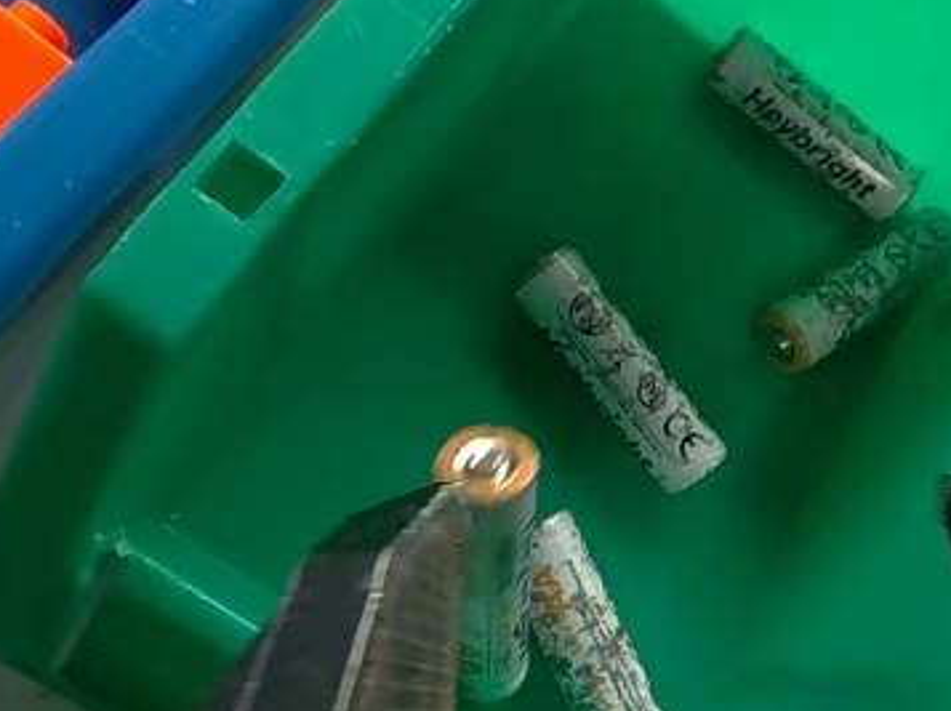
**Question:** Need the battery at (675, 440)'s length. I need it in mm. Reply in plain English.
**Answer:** Best guess, 48 millimeters.

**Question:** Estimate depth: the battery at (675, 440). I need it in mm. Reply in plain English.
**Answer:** 189 millimeters, roughly.

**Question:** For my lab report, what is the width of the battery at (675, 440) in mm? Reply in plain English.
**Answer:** My estimate is 12 millimeters.

